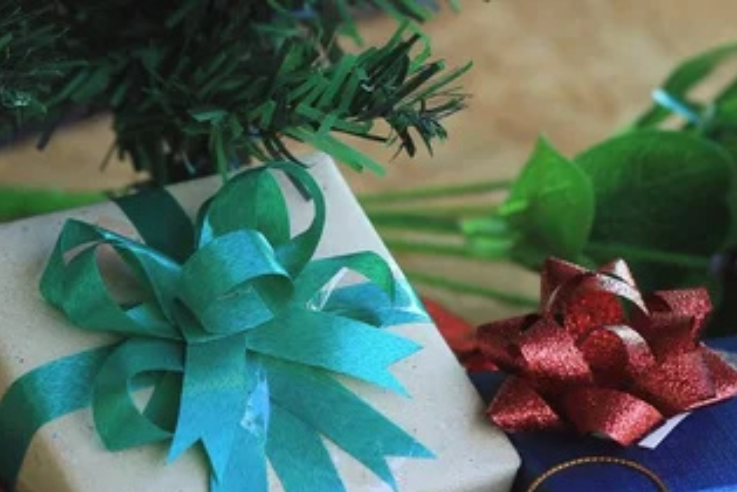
[INFO] the teal ribbon bow at column 230, row 359 depth from viewpoint: 703 millimetres
